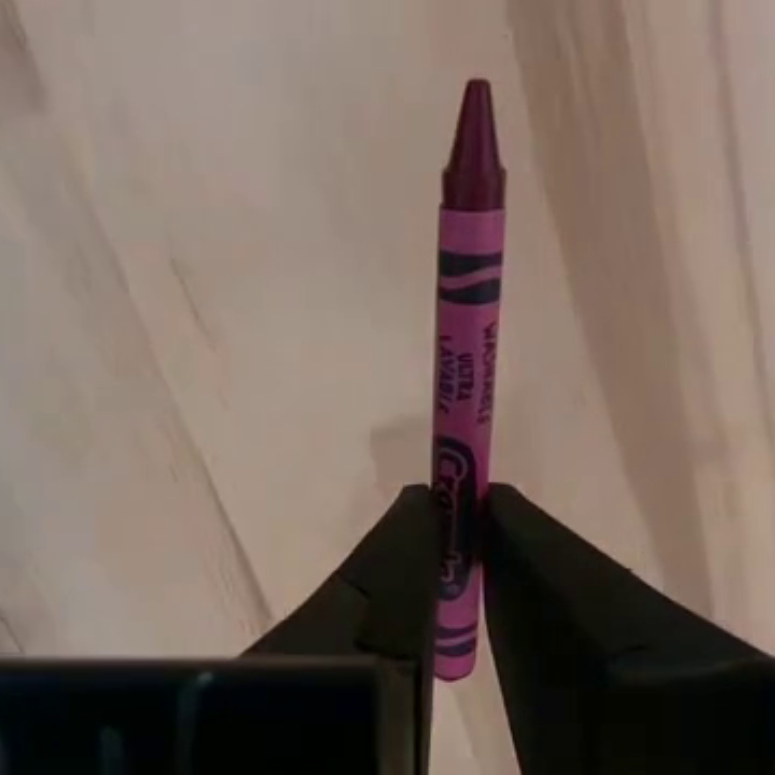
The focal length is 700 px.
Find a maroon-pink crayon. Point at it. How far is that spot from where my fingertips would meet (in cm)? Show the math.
Where the fingertips would meet: pixel (468, 512), depth ≈ 10.9 cm
Maroon-pink crayon: pixel (474, 173), depth ≈ 8.5 cm
Forward = object depth − fingertip depth = 8.5 − 10.9 = -2.4 cm
Right of the fingertips ≈ -0.2 cm
Down from the fingertips ≈ -4.5 cm
Straight-line distance = √(forward² + right² + down²) = √((-2.4)² + (-0.2)² + (-4.5)²) = 5.1 cm
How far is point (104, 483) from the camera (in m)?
0.200
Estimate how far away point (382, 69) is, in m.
0.168
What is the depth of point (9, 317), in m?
0.183
